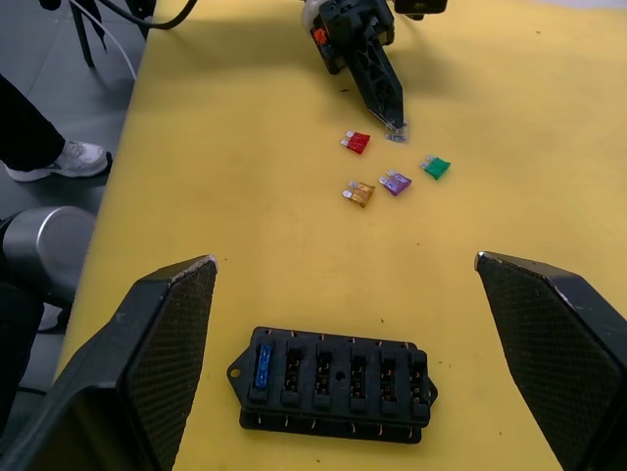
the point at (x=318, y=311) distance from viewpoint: 9.1 inches.
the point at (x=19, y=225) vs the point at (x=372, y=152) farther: The point at (x=19, y=225).
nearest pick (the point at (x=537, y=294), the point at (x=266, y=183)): The point at (x=537, y=294).
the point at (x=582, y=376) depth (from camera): 2.5 inches.
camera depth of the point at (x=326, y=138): 11.6 inches.
